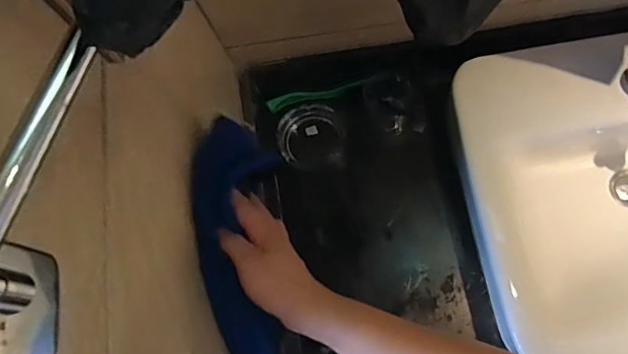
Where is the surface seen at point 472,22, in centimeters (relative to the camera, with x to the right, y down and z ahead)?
(18.2, -17.6, 53.0)

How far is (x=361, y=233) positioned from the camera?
726 millimetres

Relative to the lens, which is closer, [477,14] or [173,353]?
[173,353]

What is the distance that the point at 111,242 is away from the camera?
321 mm

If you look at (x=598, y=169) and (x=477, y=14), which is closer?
(x=477, y=14)

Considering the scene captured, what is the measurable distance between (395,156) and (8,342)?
587 millimetres

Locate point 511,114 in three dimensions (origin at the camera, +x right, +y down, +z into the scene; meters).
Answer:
(0.280, -0.088, 0.652)

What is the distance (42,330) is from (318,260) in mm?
508

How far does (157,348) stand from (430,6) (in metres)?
0.398

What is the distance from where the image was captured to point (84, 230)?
296 mm

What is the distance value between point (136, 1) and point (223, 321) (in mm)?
334

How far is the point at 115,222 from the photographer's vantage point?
1.081 ft

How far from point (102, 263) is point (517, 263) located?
1.643 feet

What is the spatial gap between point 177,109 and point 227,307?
18.7cm

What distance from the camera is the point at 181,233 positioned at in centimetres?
42.6

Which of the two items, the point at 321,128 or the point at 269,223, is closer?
the point at 269,223

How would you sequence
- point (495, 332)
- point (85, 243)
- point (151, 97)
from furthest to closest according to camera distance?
point (495, 332) → point (151, 97) → point (85, 243)

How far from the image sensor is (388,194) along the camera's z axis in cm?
72.6

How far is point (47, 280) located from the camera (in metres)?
0.248

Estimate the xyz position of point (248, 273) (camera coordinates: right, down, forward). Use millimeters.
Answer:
(-49, 78, 418)

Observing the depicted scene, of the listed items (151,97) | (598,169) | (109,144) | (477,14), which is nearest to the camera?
(109,144)

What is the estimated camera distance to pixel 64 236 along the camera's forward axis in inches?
10.90

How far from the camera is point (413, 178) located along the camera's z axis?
2.396ft
